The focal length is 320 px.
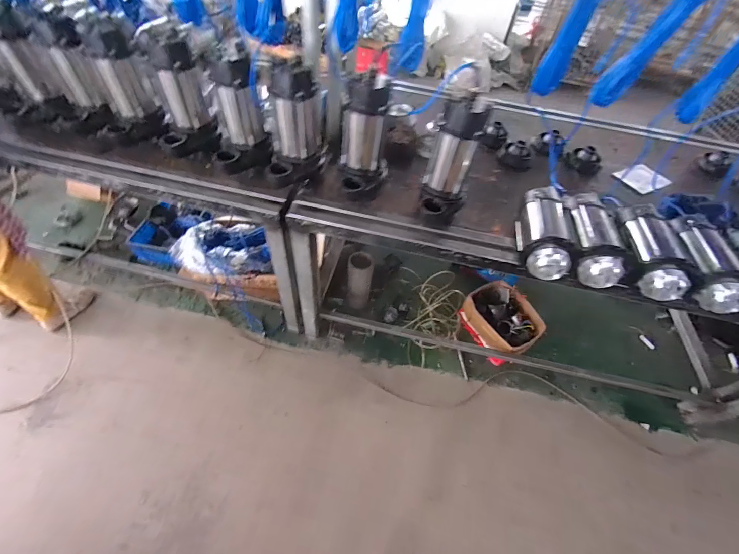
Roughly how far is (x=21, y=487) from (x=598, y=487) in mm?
2262

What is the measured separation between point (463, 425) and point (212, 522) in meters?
1.069

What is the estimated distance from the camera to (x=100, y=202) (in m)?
2.005

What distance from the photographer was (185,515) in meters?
1.170

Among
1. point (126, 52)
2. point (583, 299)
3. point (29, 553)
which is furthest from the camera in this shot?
point (583, 299)

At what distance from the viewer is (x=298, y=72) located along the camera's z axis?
32.54 inches

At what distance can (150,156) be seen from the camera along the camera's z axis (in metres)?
1.139

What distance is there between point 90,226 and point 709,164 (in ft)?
11.080

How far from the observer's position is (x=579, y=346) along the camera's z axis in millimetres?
1900

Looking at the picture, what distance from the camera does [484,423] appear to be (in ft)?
4.825

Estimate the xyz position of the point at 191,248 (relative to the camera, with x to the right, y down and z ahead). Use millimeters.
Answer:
(-782, -127, 1407)

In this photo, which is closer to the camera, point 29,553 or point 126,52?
point 126,52

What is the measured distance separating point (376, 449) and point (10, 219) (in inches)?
67.28

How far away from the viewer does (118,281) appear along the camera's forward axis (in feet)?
5.600

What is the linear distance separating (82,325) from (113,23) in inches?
56.35

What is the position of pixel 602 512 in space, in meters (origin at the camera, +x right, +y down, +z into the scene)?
(0.890, 0.900, 1.221)

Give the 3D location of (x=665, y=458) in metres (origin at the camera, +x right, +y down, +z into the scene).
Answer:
(1.383, 0.848, 1.497)

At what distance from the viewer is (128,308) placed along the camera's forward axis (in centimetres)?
170.3

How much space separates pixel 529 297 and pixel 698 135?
1.191m

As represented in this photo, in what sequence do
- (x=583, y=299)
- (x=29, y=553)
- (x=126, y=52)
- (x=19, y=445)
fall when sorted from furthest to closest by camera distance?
(x=583, y=299) > (x=19, y=445) > (x=29, y=553) > (x=126, y=52)

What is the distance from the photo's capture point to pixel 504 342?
1.475m

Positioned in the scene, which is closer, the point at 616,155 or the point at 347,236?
the point at 347,236

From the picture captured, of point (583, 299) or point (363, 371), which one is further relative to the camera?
point (583, 299)
